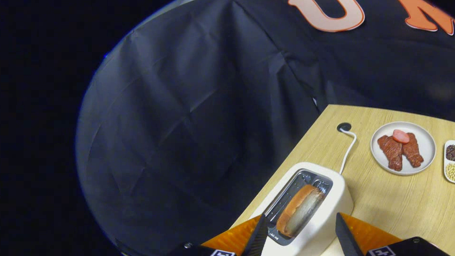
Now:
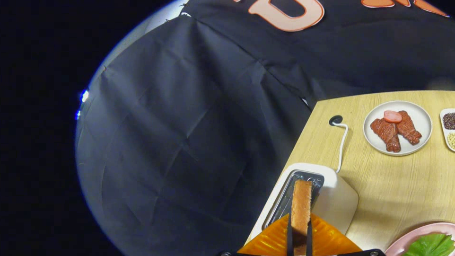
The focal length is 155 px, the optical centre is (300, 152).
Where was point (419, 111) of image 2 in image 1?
[426, 137]
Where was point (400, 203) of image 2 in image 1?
[390, 218]
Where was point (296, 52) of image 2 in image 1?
[322, 52]
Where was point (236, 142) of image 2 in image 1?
[237, 128]
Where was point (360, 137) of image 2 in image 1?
[365, 149]
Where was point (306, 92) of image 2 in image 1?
[319, 93]
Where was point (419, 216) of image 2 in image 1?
[404, 232]
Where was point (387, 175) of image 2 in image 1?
[383, 190]
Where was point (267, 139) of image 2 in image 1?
[268, 131]
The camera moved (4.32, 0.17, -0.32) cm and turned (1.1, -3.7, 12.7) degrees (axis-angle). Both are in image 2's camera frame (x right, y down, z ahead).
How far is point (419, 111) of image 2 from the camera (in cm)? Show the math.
Match in image 1: (426, 137)
Lens distortion: too large to triangulate
Estimated depth ≈ 33.9 cm
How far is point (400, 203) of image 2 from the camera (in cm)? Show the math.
Match in image 1: (390, 218)
Lens distortion: too large to triangulate
Estimated depth ≈ 27.4 cm
